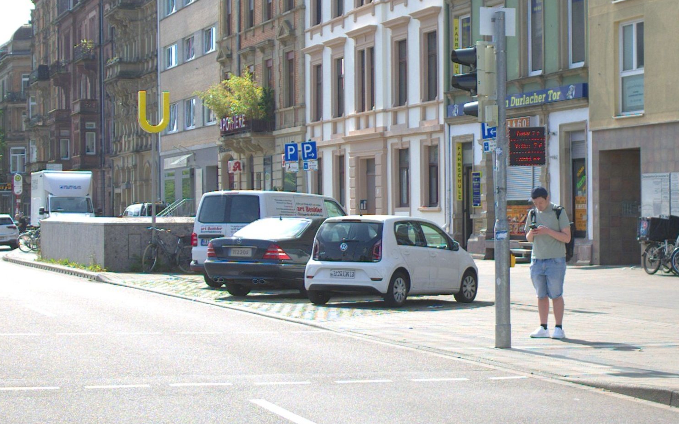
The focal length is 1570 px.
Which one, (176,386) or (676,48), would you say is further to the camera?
(676,48)

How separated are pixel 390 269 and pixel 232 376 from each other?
11.9 metres

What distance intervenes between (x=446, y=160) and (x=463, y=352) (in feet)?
110

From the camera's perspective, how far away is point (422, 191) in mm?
51258

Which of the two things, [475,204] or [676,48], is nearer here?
[676,48]

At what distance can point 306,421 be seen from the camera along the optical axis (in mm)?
10971

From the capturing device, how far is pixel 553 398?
40.9ft

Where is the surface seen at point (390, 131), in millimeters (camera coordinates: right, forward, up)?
(1708, 53137, 2710)

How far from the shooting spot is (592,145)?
40065 millimetres

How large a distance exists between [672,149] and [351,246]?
12.6 meters

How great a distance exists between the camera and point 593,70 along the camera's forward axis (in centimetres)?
3914

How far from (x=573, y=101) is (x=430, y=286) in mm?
15276

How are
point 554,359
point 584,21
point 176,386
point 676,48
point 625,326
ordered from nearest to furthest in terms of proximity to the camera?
point 176,386, point 554,359, point 625,326, point 676,48, point 584,21

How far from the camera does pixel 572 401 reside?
39.8 feet

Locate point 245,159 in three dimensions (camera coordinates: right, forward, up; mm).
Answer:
(-4353, 72880, 2451)

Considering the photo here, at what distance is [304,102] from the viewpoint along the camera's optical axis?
208 ft

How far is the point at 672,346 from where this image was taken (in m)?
17.5

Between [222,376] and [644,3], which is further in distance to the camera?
[644,3]

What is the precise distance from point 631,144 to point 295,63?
28185mm

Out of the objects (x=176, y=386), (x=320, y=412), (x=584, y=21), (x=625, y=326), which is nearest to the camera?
(x=320, y=412)

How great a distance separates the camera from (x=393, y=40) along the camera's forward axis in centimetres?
5291

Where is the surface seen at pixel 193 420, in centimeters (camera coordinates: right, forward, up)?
(-102, 1099, -145)

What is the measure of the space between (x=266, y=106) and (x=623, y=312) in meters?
41.4
